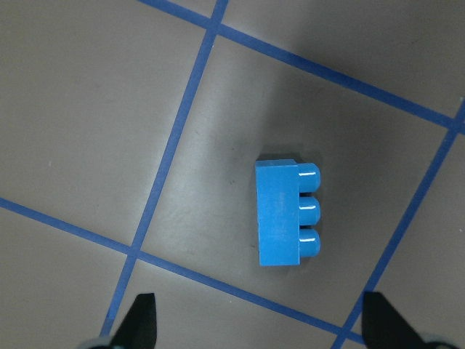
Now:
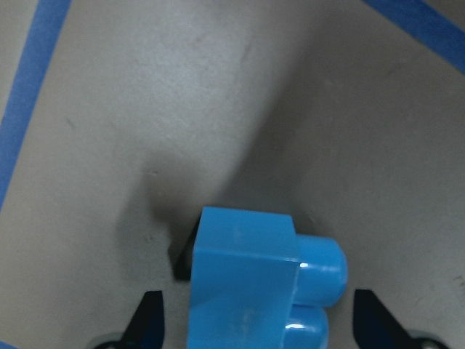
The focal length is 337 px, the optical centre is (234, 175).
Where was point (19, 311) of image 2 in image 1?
[170, 237]
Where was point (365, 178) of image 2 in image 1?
[321, 136]
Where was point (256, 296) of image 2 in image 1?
[283, 185]
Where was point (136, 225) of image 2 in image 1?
[225, 177]
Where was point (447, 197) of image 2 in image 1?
[359, 139]
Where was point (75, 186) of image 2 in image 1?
[199, 162]
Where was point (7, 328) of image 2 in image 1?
[163, 249]
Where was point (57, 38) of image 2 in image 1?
[191, 101]
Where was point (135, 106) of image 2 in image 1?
[222, 122]
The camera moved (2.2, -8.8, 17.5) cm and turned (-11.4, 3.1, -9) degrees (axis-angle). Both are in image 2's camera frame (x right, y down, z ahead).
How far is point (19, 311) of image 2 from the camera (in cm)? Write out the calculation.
Same point in image 1: (170, 237)
Lens distortion: small
Without the rotation = (170, 237) rotated by (11.4, -3.1, 9) degrees = (148, 158)
Parallax in y = 158 - 311 = -153 px
Pixels from centre = 158 - 175 = -17 px
Depth = (focal length × move down - pixels from centre × move ahead) / parallax = (337 × (-8.8) - (-17) × 17.5) / (-153) = (-2965.6 - (-297.5)) / (-153) = -2668.1 / (-153) = 17.4 cm
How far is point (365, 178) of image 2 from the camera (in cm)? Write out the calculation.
Same point in image 1: (321, 136)
Lens distortion: small
Without the rotation = (321, 136) rotated by (11.4, -3.1, 9) degrees = (315, 80)
Parallax in y = 80 - 178 = -98 px
Pixels from centre = 80 - 175 = -95 px
Depth = (focal length × move down - pixels from centre × move ahead) / parallax = (337 × (-8.8) - (-95) × 17.5) / (-98) = (-2965.6 - (-1662.5)) / (-98) = -1303.1 / (-98) = 13.3 cm
